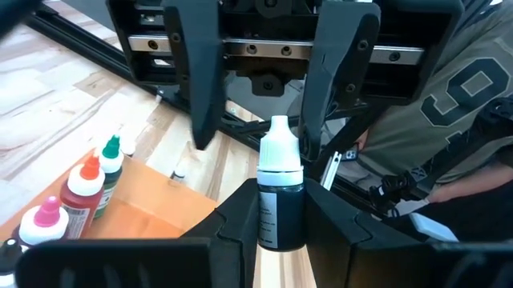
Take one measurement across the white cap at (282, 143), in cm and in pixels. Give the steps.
Real span ≈ 1.4 cm
Opposite edges: (260, 143), (298, 143)
Span in the image = 298 - 260 = 38 px
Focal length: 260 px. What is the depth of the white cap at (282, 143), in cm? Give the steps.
Distance = focal length × real span / span in the image = 260 × 1.4 / 38 = 9.6 cm
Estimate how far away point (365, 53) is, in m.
0.134
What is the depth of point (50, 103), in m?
0.393
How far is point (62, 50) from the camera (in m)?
0.505
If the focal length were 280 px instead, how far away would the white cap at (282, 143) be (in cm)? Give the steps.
Distance = focal length × real span / span in the image = 280 × 1.4 / 38 = 10.3 cm
